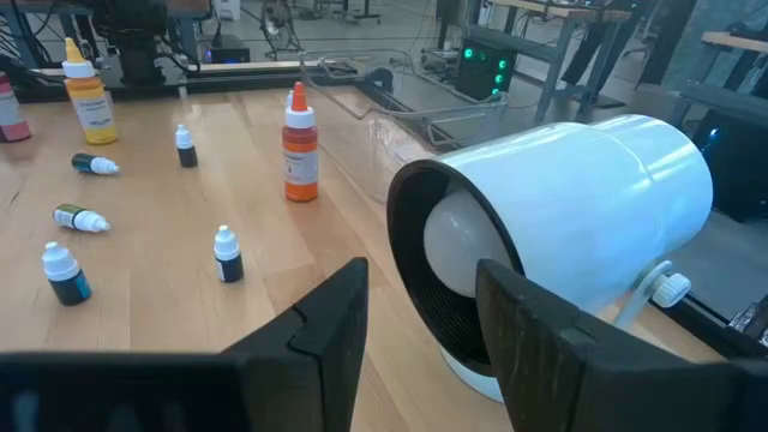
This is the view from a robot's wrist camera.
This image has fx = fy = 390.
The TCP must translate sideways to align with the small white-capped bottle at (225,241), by 12.5 centimetres to the left.
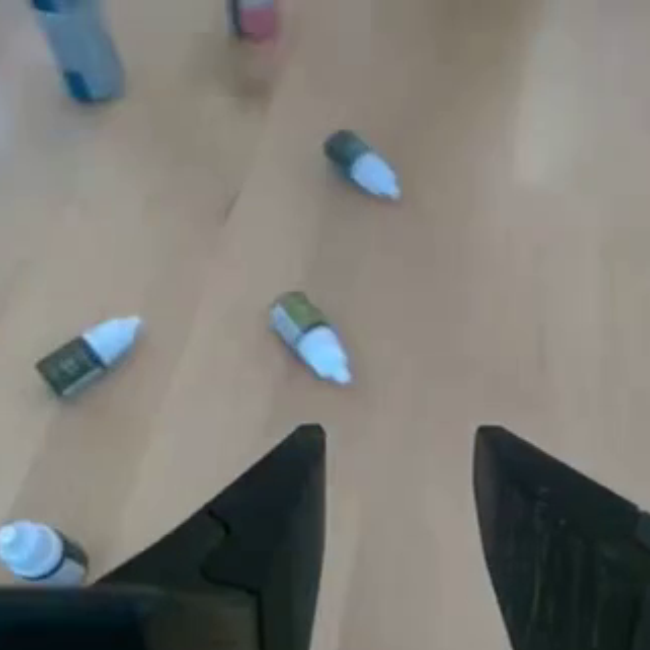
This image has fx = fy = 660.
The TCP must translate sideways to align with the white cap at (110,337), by 10.9 centimetres to the left.
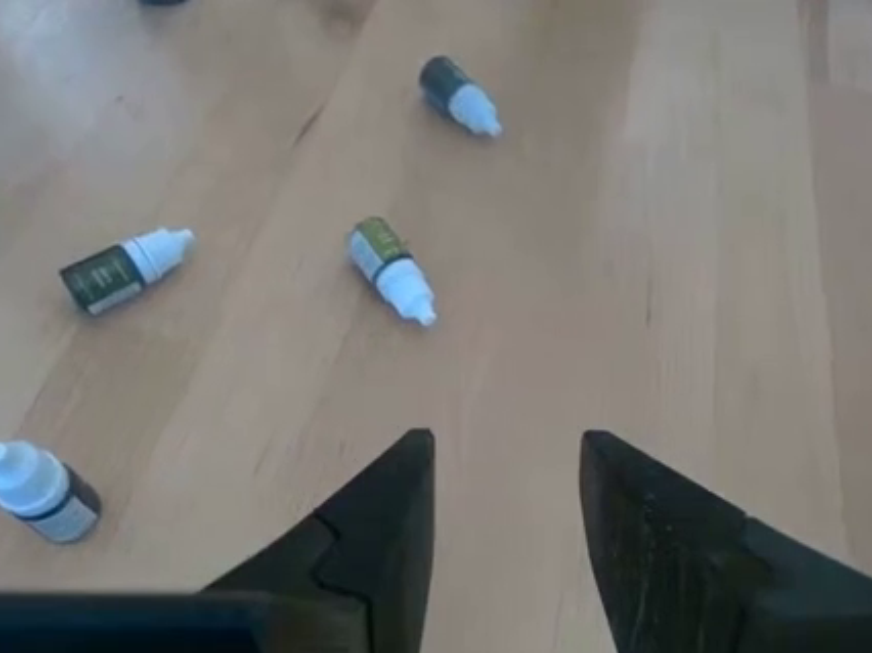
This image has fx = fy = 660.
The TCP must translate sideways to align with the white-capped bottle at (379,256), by 3.4 centimetres to the left.
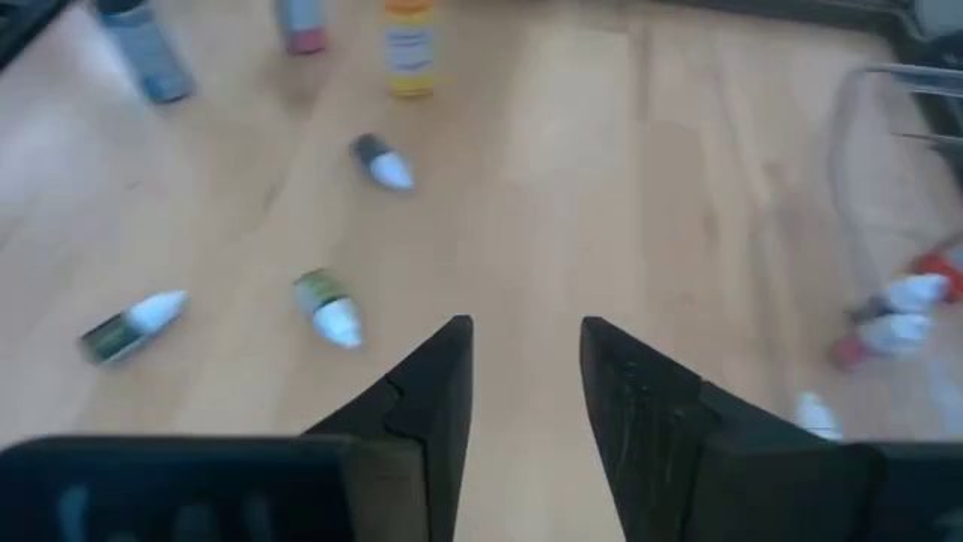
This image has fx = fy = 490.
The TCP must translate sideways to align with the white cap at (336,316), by 8.4 centimetres to the left.
